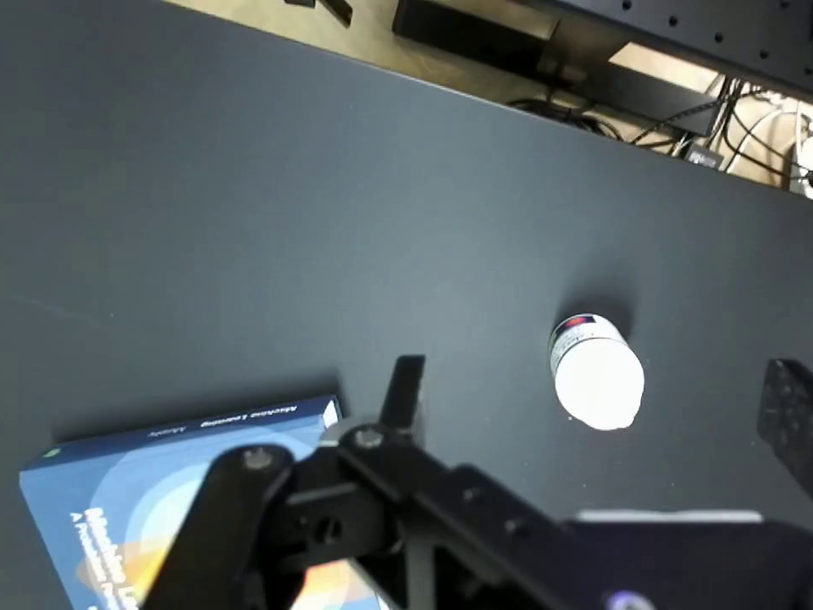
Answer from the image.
Please work out how wide the bottle near [598, 382] is. Report lengths in m. 0.054 m
Depth to the bottle near [598, 382], please. Report lengths in m. 0.374 m
